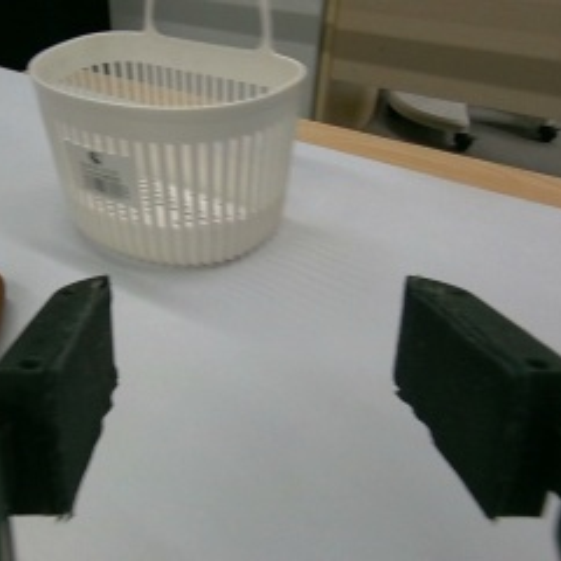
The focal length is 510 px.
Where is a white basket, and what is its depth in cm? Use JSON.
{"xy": [169, 111], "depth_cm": 23.7}
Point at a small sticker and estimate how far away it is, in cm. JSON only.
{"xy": [108, 171], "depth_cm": 26.8}
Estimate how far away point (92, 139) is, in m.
0.261
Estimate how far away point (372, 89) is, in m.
1.828
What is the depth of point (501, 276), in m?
0.297
